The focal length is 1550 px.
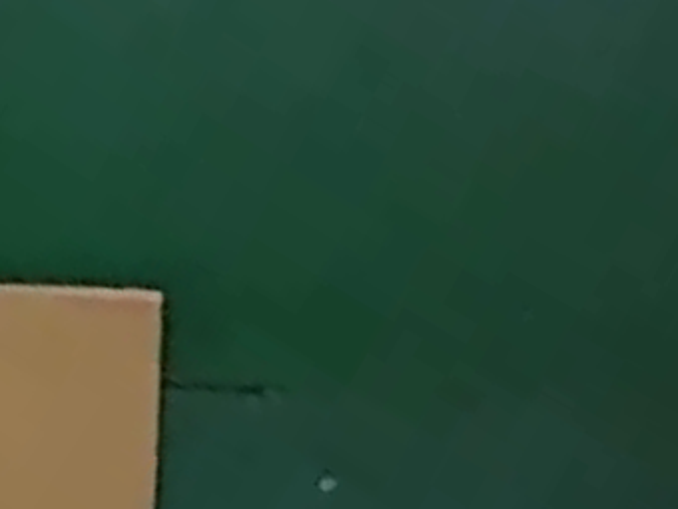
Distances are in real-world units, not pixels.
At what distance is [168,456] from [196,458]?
0.036 ft

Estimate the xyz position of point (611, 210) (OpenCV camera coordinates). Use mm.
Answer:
(144, -23, 840)

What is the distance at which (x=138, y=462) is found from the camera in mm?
594

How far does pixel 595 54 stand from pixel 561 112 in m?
0.03

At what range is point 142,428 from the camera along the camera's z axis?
1.974 ft

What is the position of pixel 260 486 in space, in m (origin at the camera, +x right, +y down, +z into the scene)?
(-0.030, 0.089, 0.594)

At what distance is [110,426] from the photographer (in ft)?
1.97

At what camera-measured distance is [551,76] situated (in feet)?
2.71

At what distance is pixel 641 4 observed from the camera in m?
0.82

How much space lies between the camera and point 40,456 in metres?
0.59

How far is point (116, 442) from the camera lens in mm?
597

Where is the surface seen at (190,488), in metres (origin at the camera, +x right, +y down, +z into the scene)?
(-0.057, 0.090, 0.592)

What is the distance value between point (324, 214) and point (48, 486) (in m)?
0.28

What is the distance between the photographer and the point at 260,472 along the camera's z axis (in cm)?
59.7

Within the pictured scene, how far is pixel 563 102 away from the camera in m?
0.83
